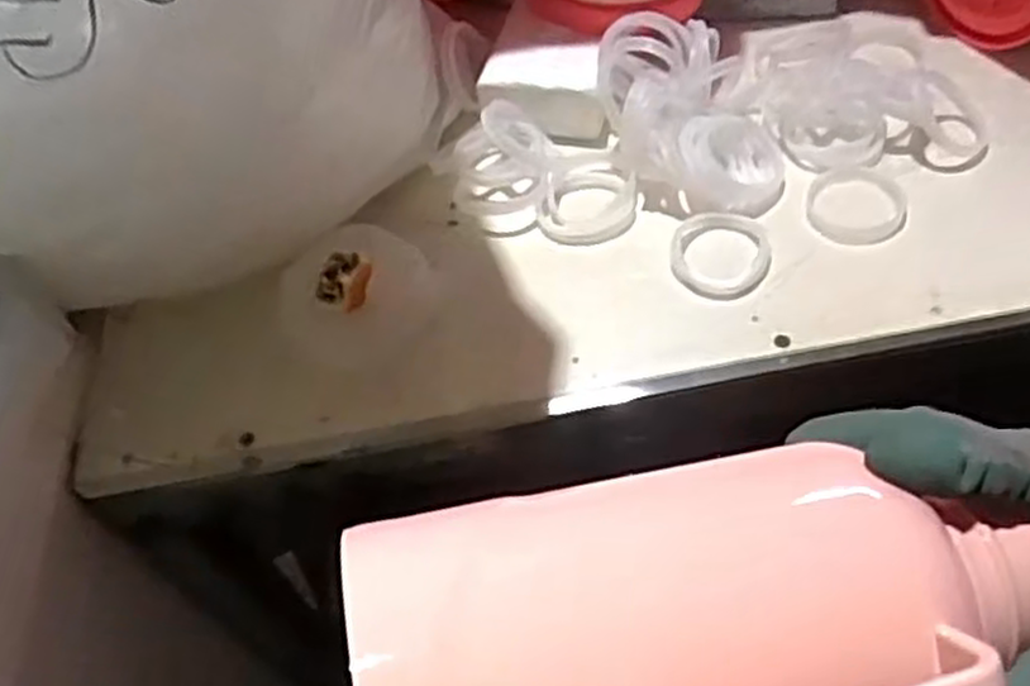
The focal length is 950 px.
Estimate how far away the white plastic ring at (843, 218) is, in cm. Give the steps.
Edge pixels: (805, 207), (907, 207)
True size ≈ 7.0 cm
Apparent size = 907 - 805 = 102 px
Distance = focal length * true size / apparent size = 950 * 7.0 / 102 = 65.2 cm
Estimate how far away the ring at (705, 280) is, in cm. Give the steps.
Edge pixels: (670, 256), (771, 257)
True size ≈ 6.8 cm
Apparent size = sqrt((771 - 670)^2 + (257 - 256)^2) = 101 px
Distance = focal length * true size / apparent size = 950 * 6.8 / 101 = 64.0 cm
